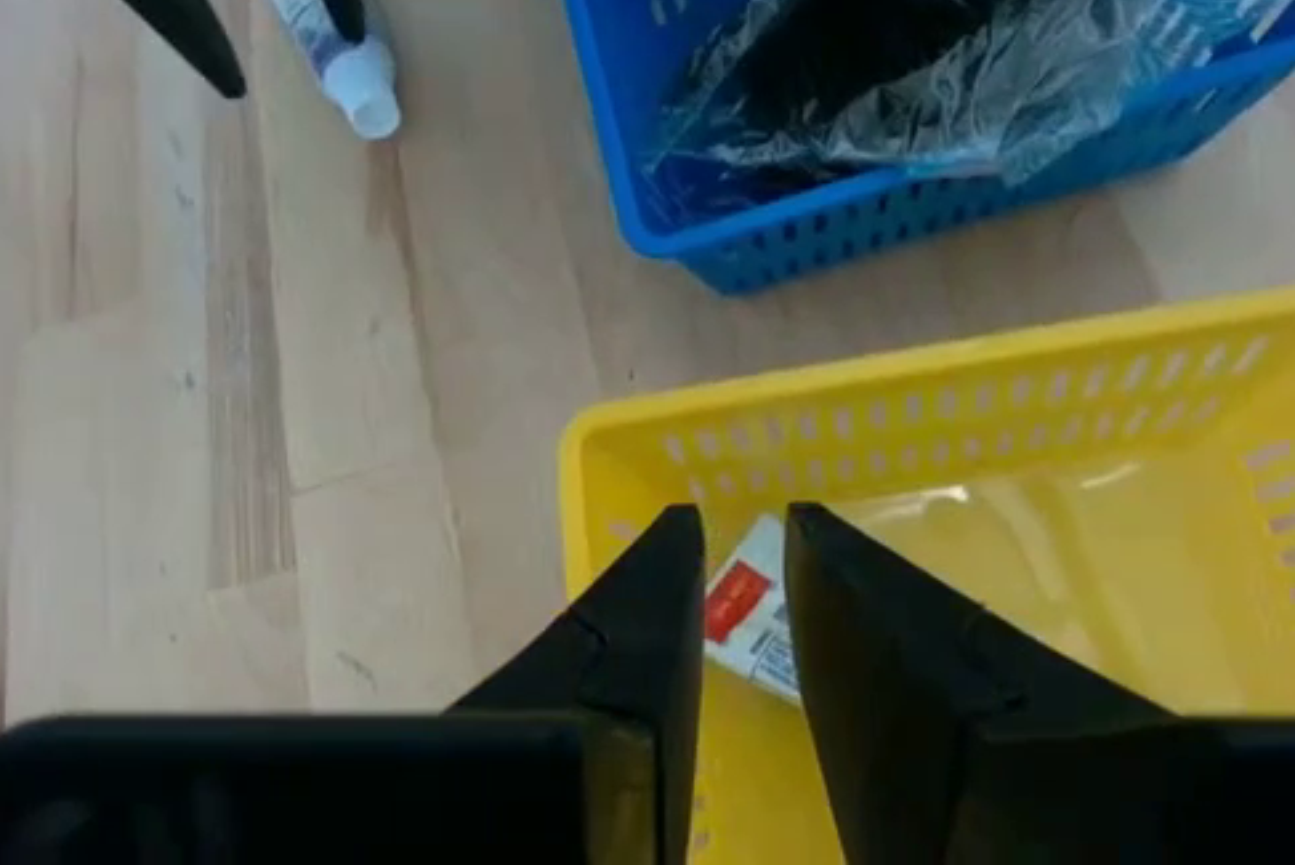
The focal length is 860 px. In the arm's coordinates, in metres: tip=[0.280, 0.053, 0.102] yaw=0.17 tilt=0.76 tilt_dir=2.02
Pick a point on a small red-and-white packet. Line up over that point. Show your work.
Small red-and-white packet: pixel (748, 624)
Going straight down, the gripper lands at: (813, 618)
Error right in the image ≈ -0.014 m
Error up in the image ≈ -0.003 m
Image right, in the arm's axes = (cos(yaw), sin(yaw)) = (cos(0.17), sin(0.17)) = (0.986, 0.169)
Image up, in the arm's axes = (-sin(yaw), cos(yaw)) = (-0.169, 0.986)
Move = error right × image right + error up × image up = -0.014 × (0.986, 0.169) + (-0.003) × (-0.169, 0.986) = (-0.013, -0.005) m
New position = tip + move = (0.280, 0.053) + (-0.013, -0.005) = (0.267, 0.048) m
Distance to move = √((-0.013)² + (-0.005)²) = 0.014 m
Lined up before moving (within 0.02 m)? 0.014 < 0.02, so yes
